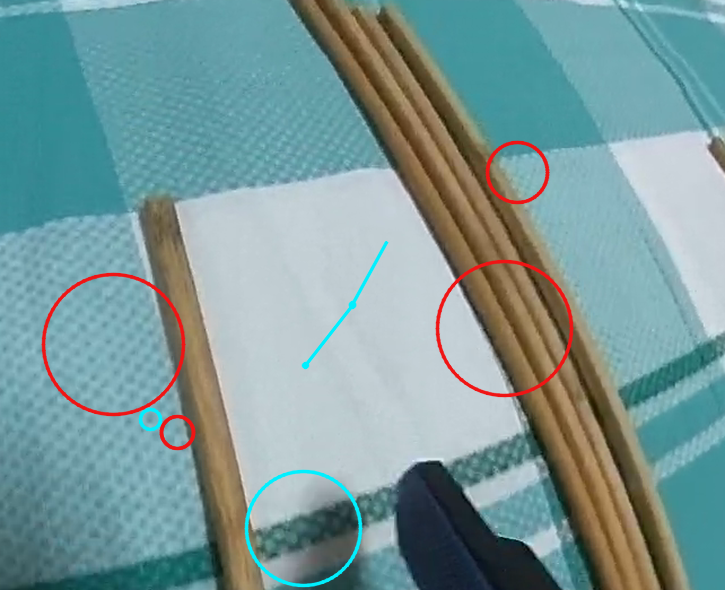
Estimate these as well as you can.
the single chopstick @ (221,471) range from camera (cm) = 13
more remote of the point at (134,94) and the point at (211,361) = point at (134,94)
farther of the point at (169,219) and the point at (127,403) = point at (169,219)
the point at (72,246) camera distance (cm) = 14
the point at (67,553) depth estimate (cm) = 11
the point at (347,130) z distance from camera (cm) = 19
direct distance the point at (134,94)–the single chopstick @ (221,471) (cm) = 10
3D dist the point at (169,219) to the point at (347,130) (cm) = 6
